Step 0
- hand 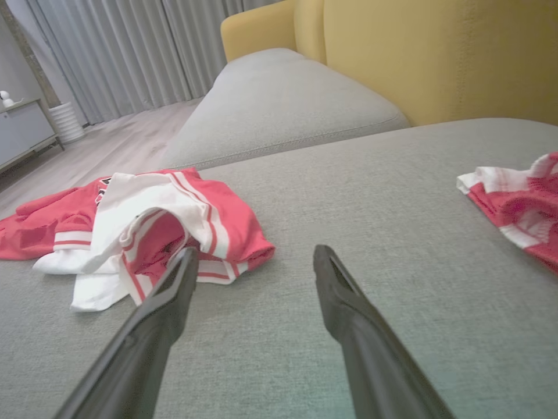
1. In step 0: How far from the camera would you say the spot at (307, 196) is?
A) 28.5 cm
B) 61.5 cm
A)
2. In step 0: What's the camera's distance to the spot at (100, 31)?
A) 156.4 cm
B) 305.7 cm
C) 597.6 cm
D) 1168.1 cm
B)
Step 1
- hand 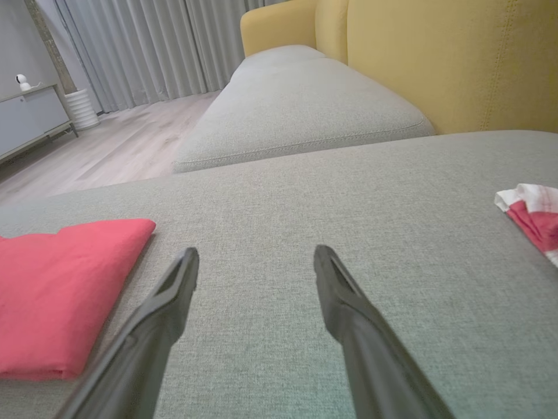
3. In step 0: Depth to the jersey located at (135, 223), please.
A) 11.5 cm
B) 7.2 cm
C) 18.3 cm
C)
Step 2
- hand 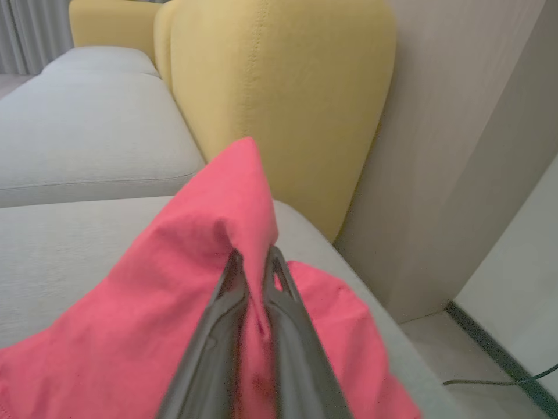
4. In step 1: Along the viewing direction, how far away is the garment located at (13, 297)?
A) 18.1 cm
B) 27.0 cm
A)
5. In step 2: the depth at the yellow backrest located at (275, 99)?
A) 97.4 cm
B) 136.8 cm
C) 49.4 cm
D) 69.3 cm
C)
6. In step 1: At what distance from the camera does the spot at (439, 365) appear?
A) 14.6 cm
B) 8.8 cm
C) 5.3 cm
A)
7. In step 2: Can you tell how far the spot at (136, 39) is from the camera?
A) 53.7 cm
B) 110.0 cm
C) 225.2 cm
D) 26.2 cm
C)
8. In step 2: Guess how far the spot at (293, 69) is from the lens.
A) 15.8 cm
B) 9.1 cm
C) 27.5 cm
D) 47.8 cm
D)
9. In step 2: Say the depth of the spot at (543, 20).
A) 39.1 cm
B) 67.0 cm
A)
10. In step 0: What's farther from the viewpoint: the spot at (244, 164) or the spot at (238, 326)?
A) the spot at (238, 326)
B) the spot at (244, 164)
B)
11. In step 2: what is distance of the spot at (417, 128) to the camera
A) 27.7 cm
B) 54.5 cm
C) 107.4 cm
B)
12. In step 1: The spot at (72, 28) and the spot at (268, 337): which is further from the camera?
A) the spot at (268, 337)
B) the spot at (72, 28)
B)
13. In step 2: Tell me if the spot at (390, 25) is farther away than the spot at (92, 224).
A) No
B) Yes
B)
